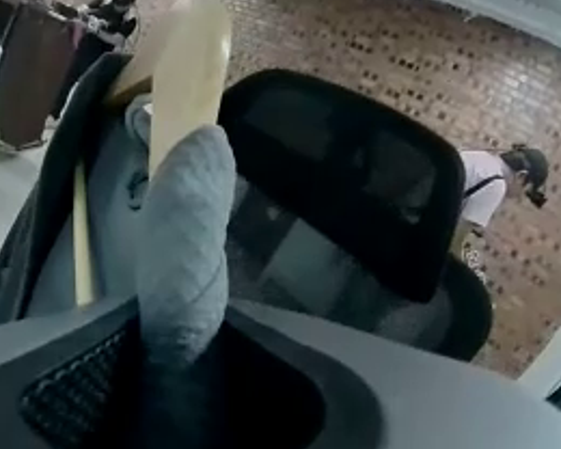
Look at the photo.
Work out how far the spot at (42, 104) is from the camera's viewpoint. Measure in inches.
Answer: ~65.2 in.
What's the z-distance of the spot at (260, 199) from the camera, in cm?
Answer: ~44.4 cm.
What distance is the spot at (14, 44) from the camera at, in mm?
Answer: ~1250 mm.
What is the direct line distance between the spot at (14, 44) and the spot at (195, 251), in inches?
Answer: ~83.8 in.
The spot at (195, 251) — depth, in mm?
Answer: ~86 mm.
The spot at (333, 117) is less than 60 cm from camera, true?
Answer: Yep.
